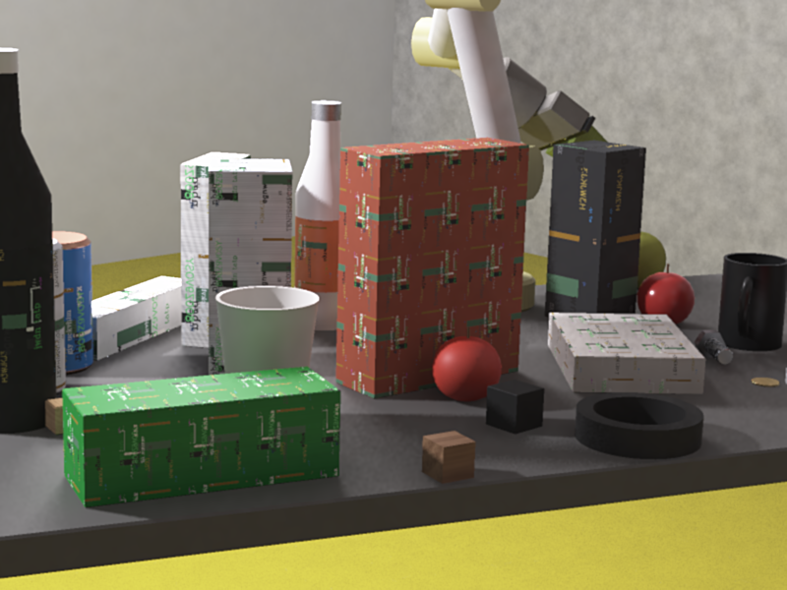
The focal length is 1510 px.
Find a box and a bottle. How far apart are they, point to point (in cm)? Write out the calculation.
Box: at (427, 257), depth ≈ 132.8 cm
Bottle: at (320, 214), depth ≈ 152.5 cm
Difference in the image plane ≈ 11.4 cm
Depth difference = 152.5 − 132.8 = 19.7 cm
Distance = √(difference in the image plane² + depth difference²) = √(11.4² + 19.7²) = 22.8 cm
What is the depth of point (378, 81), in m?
5.49
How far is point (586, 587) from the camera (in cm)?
247.6
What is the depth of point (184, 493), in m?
1.08
